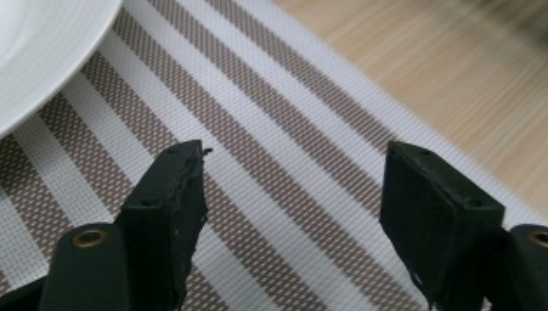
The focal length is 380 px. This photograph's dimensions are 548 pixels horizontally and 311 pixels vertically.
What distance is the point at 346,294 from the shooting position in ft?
0.389

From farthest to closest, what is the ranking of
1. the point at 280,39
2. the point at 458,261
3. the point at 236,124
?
the point at 280,39 → the point at 236,124 → the point at 458,261

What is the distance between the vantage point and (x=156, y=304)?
7.3 cm

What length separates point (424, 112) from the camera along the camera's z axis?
160 millimetres

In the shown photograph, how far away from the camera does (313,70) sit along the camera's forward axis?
0.545 ft

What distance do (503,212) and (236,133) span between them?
9.7 cm

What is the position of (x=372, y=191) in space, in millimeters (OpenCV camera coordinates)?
(36, 13, 138)

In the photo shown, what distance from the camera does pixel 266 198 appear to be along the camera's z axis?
13.3cm

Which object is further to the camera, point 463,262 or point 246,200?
point 246,200

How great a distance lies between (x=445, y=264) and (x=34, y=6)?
17.3 centimetres

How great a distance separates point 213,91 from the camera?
155 mm

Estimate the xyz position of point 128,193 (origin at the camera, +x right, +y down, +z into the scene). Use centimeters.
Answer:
(-5.0, 1.3, 12.8)

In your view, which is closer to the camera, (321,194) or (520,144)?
(321,194)

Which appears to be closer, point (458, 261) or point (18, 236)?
point (458, 261)

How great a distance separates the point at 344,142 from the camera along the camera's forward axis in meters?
0.148

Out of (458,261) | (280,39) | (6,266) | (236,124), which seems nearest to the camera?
(458,261)

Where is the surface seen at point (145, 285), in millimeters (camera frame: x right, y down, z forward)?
(-25, 25, 72)

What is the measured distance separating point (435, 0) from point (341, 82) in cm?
8.4

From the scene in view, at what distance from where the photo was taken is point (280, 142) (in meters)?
0.145

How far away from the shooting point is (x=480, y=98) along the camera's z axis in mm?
168

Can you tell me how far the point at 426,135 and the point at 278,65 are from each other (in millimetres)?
68

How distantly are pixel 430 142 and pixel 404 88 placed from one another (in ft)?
0.093
